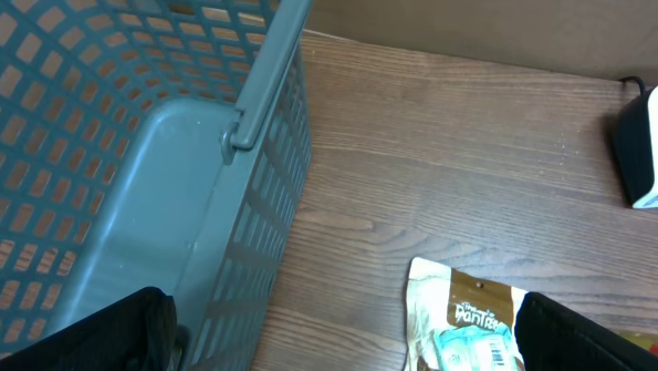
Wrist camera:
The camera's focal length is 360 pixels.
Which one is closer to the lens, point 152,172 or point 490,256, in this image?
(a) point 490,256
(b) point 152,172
a
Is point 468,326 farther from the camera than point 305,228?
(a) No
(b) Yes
a
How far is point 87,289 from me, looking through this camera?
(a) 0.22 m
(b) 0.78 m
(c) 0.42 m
c
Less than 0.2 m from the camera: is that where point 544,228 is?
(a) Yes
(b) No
b
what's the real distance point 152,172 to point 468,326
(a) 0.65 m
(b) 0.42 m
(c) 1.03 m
b
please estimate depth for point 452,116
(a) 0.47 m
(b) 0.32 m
a
